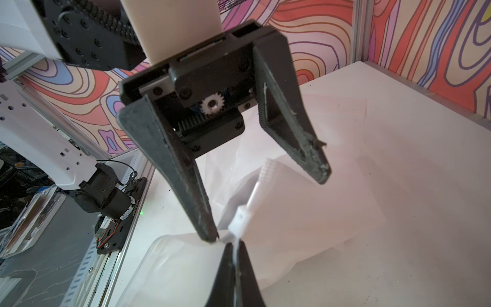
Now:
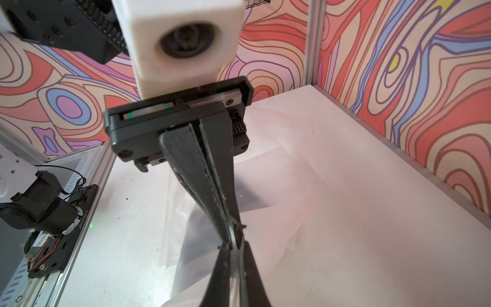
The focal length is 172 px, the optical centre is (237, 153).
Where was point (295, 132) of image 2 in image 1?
[341, 116]
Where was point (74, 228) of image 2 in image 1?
[129, 215]
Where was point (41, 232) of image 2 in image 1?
[106, 216]
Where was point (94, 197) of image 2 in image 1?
[144, 188]
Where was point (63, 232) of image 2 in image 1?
[120, 218]
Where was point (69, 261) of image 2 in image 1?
[125, 243]
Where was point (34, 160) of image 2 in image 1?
[101, 157]
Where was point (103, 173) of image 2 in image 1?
[150, 167]
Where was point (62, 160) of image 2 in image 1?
[120, 157]
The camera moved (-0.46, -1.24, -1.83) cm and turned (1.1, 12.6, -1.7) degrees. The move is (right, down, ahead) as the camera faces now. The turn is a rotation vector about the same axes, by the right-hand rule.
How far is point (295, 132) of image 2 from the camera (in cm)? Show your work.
Match in image 1: (341, 116)
Lens distortion: small
With the camera's turn undone = (341, 116) rotated by (-1.1, -12.6, 1.7) degrees = (295, 125)
Disparity in y = 125 - 132 = -7 px, too small to triangulate
Estimated depth ≈ 46.4 cm
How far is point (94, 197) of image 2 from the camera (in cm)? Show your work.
Match in image 1: (144, 188)
Lens distortion: small
With the camera's turn undone = (144, 188) rotated by (-1.1, -12.6, 1.7) degrees = (86, 194)
Disparity in x = 86 - 94 = -8 px, too small to triangulate
Estimated depth ≈ 45.3 cm
